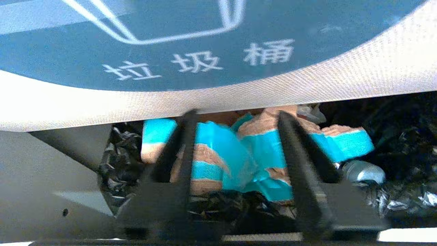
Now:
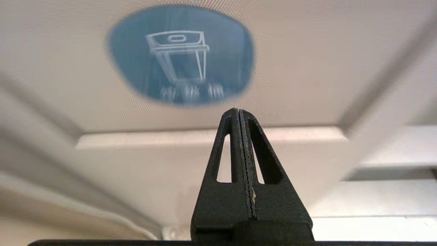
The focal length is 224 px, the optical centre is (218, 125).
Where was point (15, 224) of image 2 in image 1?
out of view
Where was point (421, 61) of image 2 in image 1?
out of view
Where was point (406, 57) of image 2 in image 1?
out of view
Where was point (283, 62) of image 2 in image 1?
out of view
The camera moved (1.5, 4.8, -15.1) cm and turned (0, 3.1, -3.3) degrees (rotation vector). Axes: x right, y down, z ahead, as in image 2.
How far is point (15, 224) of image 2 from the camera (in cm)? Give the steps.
Same point in image 1: out of view, so can't triangulate
Depth ≈ 30.4 cm
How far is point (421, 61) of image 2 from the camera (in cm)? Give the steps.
Same point in image 1: out of view, so can't triangulate
Depth ≈ 16.7 cm
